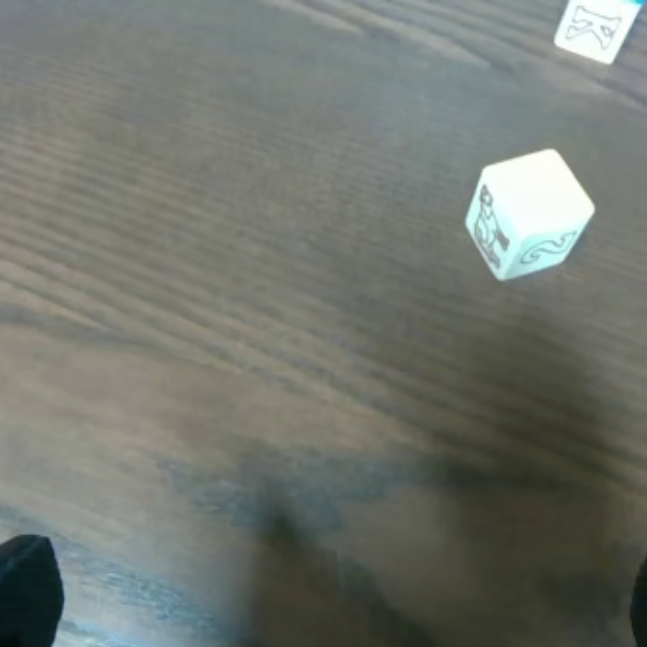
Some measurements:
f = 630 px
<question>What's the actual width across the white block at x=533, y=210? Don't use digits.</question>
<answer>Four centimetres.</answer>
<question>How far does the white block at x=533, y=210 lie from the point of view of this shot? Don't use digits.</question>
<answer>Twenty-one centimetres.</answer>
